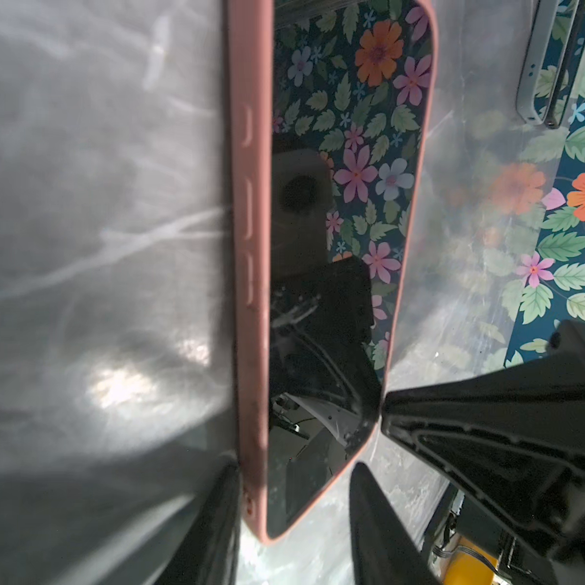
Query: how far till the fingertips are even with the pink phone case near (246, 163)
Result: 0.8 cm
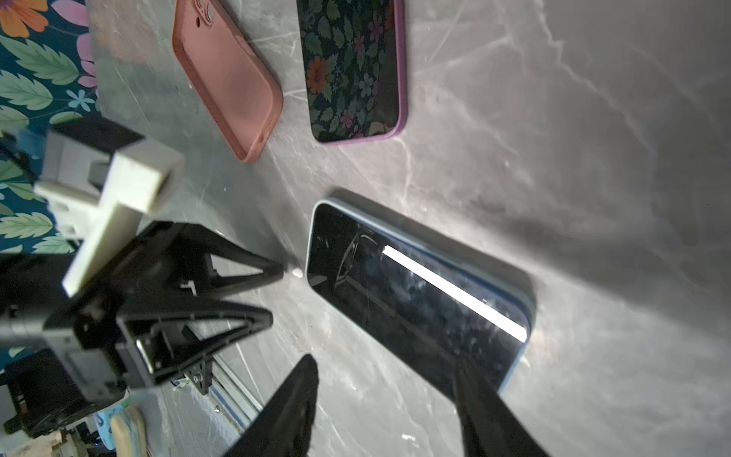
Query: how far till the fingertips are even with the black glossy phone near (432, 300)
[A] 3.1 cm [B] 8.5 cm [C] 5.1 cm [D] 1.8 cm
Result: [C]
